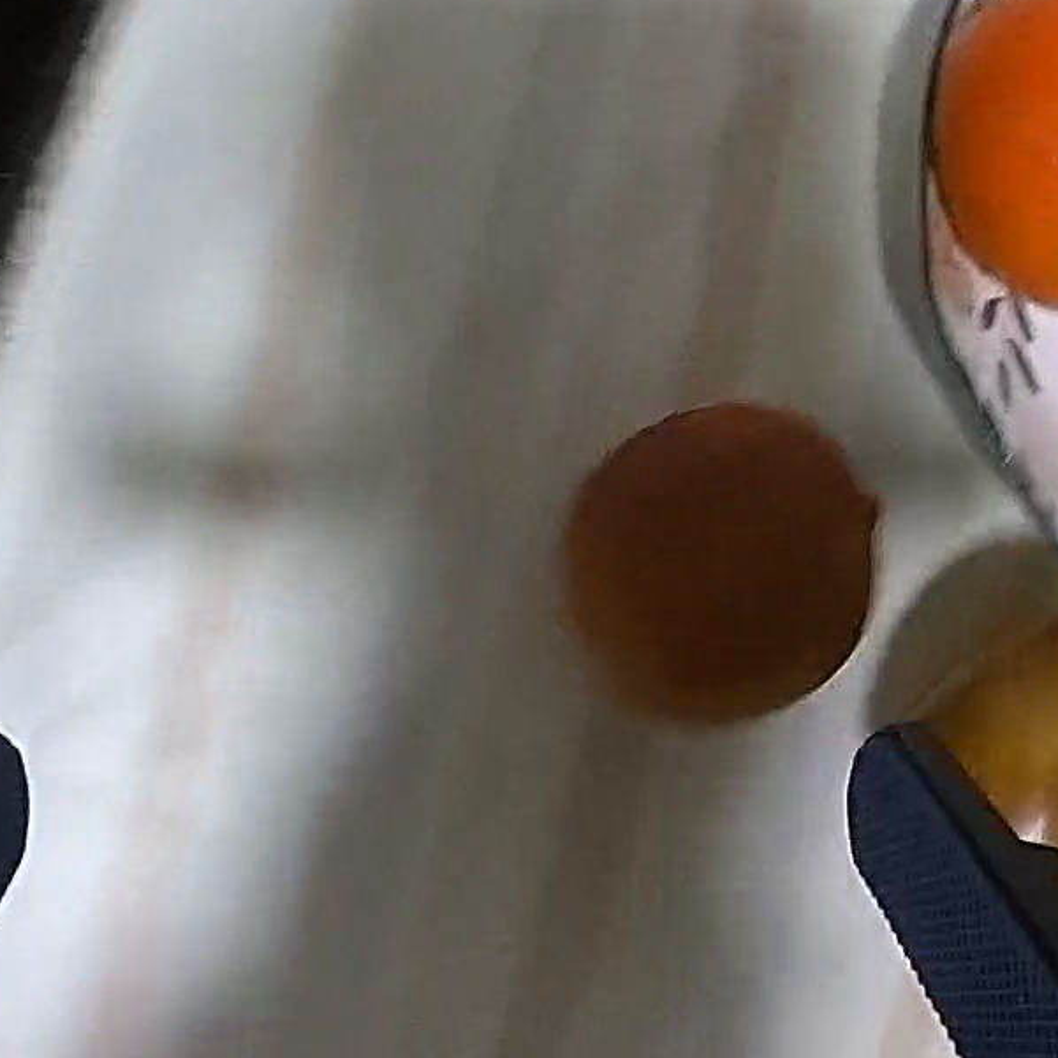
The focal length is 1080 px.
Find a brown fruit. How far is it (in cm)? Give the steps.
Pixel: (722, 543)
Edge pixels: (711, 720), (726, 404)
Size in the image = √((726 − 711)² + (720 − 404)²) = 316 px
Real size ≈ 5.1 cm
Distance = focal length × real size ÷ size in the image = 1080 × 5.1 ÷ 316 = 17.4 cm
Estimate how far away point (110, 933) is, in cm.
19.7
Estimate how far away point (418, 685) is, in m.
0.204
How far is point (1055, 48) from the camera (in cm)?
15.6
